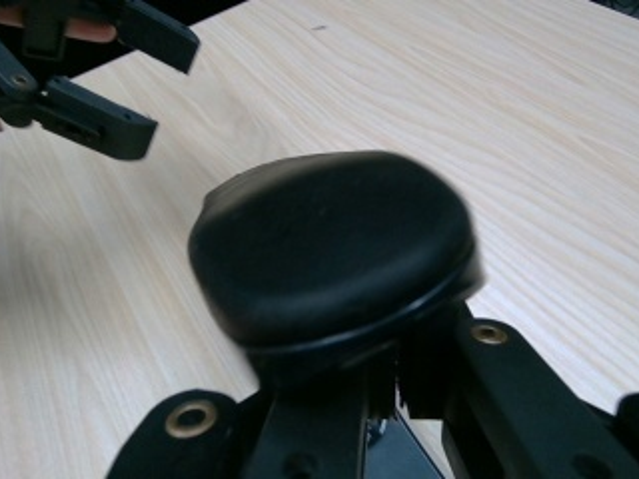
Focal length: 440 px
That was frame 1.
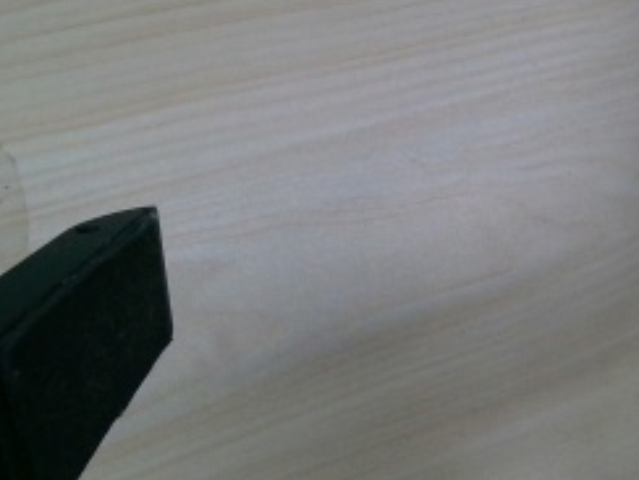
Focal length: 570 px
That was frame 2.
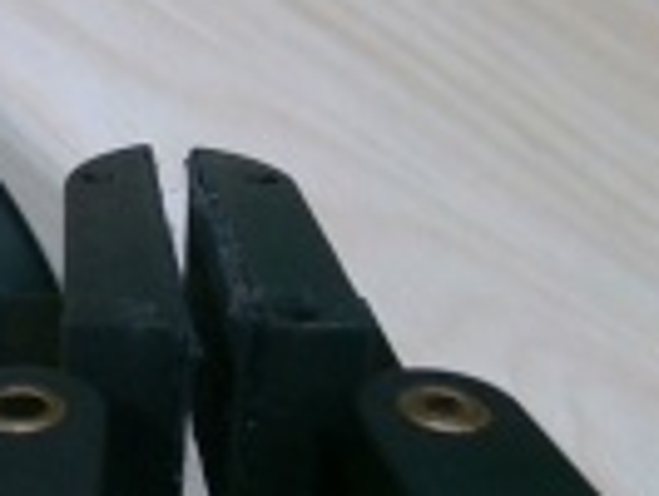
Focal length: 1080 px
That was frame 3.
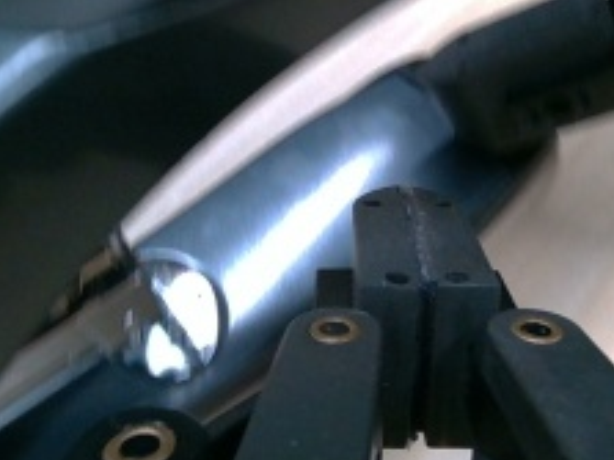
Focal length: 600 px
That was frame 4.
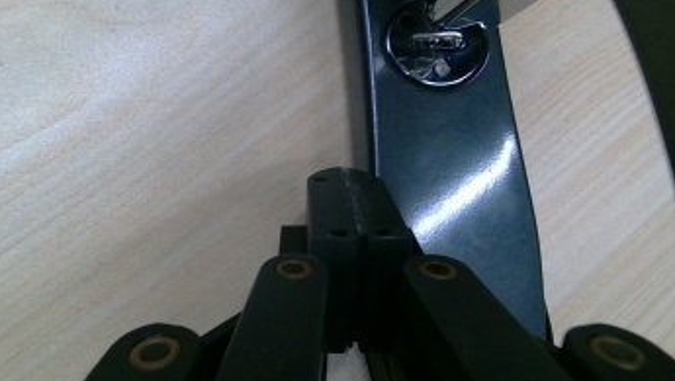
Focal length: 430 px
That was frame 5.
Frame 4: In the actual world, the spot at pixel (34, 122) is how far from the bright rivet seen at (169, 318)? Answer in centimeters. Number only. 6.0
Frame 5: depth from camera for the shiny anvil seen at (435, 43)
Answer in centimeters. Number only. 10.8
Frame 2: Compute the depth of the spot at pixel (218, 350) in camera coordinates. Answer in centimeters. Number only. 17.2
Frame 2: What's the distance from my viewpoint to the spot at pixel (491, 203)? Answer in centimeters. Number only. 17.8
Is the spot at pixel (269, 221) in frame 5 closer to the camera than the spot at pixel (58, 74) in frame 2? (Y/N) Y
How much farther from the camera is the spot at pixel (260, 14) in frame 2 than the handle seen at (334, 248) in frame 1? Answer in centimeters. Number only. 13.4
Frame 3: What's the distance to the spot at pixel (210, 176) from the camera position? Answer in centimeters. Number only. 10.9
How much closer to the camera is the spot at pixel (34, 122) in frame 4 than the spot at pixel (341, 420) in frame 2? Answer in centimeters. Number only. 9.4
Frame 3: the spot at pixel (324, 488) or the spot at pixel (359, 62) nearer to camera spot at pixel (324, 488)
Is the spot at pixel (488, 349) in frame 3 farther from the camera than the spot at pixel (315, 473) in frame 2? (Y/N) Y
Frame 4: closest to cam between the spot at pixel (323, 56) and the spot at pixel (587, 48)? spot at pixel (587, 48)
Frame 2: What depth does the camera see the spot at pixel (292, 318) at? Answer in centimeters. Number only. 17.3
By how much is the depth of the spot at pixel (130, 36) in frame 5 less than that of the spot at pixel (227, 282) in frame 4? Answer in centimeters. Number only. 2.4
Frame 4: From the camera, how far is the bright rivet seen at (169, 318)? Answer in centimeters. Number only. 12.1
